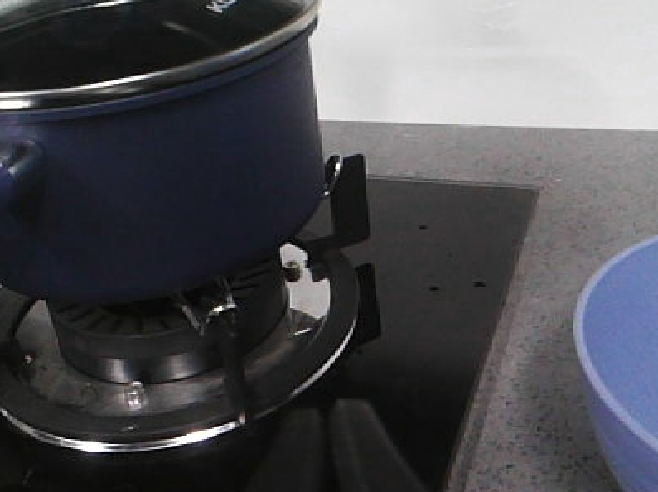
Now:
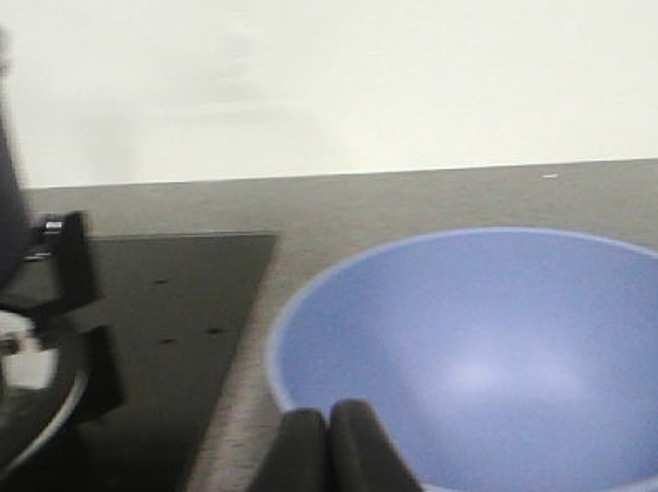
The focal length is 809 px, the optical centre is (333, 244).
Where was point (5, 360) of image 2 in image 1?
[289, 287]
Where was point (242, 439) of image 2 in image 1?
[513, 398]
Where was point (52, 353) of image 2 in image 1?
[327, 286]
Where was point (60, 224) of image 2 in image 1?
[340, 165]
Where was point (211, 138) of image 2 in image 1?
[471, 82]
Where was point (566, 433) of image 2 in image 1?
out of view
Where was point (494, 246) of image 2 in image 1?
out of view
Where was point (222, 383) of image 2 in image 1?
[490, 338]
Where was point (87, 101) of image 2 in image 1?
[354, 38]
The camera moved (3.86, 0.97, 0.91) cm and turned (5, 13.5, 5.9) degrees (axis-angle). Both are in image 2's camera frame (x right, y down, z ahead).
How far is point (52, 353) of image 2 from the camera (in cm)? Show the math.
Same point in image 1: (327, 286)
Lens distortion: small
Corrected for the turn = (327, 286) rotated by (-5, -13.5, -5.9) degrees = (140, 370)
Parallax in x = 140 − 52 = 88 px
Pixels from centre = 140 − 333 = -193 px
Depth = (focal length × move right − pixels from centre × move ahead) / parallax = (809 × 3.86 − (-193) × 0.91) / 88 = (3122.74 − (-175.63)) / 88 = 3298.37 / 88 = 37.5 cm
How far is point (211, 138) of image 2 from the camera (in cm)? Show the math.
Same point in image 1: (471, 82)
Lens distortion: small
Corrected for the turn = (471, 82) rotated by (-5, -13.5, -5.9) degrees = (265, 153)
Parallax in x = 265 − 211 = 54 px
Pixels from centre = 265 − 333 = -68 px
Depth = (focal length × move right − pixels from centre × move ahead) / parallax = (809 × 3.86 − (-68) × 0.91) / 54 = (3122.74 − (-61.88)) / 54 = 3184.62 / 54 = 59.0 cm
